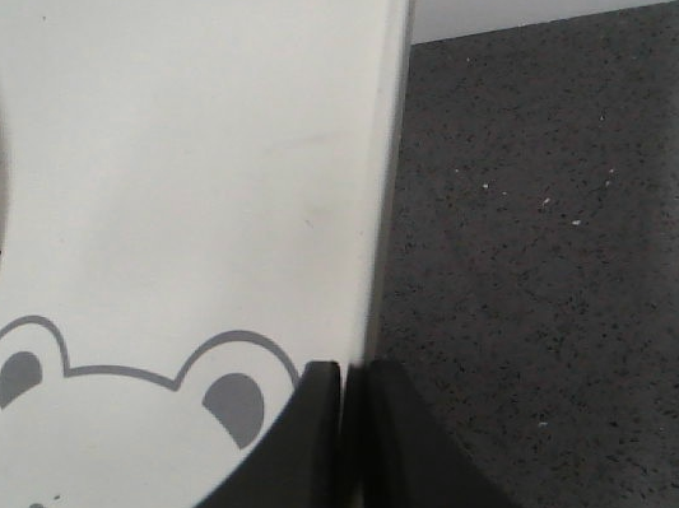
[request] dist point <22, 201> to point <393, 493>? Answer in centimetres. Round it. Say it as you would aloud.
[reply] sixteen centimetres
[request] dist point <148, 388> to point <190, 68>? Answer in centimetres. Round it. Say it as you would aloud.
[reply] nine centimetres
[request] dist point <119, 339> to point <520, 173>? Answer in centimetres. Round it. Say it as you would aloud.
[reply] twenty-three centimetres
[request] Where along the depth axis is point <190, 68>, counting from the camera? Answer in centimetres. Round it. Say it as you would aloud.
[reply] seventeen centimetres
